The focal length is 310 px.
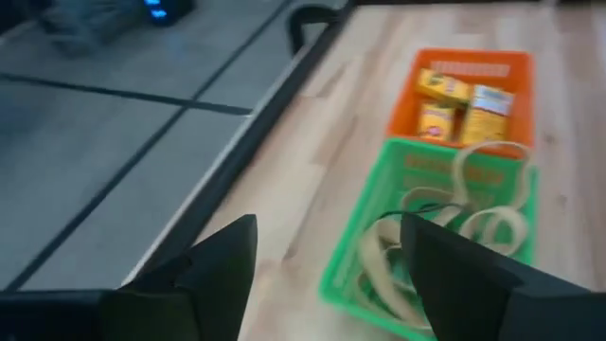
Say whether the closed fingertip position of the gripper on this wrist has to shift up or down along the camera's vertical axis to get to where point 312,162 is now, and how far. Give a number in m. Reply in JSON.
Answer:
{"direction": "up", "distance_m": 0.031}

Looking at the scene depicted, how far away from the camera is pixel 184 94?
224.9cm

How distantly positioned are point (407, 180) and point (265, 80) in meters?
1.997

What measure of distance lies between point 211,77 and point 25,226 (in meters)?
1.473

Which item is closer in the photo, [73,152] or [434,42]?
[434,42]

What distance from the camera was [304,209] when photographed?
30.9 cm

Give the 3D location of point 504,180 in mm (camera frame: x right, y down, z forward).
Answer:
(156, 6, 238)

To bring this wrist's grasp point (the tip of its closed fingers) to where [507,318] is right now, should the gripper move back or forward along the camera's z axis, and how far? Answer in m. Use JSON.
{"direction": "back", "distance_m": 0.051}

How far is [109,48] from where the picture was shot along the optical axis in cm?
312.0

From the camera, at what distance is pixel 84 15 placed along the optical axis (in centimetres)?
300.0

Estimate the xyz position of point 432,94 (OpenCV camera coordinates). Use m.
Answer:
(0.140, -0.087, 0.335)

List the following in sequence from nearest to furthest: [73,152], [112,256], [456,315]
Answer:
[456,315], [112,256], [73,152]

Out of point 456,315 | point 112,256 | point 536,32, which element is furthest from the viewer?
point 112,256

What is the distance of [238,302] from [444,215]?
0.213 meters

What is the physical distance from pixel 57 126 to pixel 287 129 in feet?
8.805

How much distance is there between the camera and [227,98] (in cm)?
208.8

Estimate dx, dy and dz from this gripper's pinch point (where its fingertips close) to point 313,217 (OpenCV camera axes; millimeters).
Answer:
(-1, 24, 192)

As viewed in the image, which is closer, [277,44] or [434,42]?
[434,42]

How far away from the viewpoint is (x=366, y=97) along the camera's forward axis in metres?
0.409

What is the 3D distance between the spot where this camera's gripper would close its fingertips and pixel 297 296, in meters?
0.167

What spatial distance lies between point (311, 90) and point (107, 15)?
3771 millimetres

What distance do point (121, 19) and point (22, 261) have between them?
2.868m

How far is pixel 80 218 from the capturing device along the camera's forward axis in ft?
5.276

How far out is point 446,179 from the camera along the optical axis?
26.4cm

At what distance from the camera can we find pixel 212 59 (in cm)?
253.5

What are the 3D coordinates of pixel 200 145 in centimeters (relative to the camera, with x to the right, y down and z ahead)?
(-61.7, -16.5, 180.7)

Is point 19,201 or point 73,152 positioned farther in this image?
point 73,152
